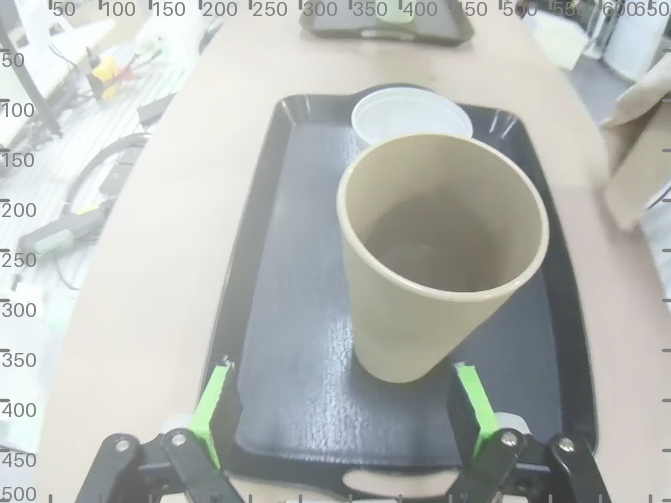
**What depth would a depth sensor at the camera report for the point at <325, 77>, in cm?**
49.2

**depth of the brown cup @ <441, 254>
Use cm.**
23.1

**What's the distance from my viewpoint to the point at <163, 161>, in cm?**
41.0

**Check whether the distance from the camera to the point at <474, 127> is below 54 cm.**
Yes

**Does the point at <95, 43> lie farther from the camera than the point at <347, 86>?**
Yes

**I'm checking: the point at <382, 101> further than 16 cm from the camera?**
Yes

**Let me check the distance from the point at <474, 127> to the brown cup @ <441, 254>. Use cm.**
26.0

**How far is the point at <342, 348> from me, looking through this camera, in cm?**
28.1

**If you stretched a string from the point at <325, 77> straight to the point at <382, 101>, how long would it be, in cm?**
15.8

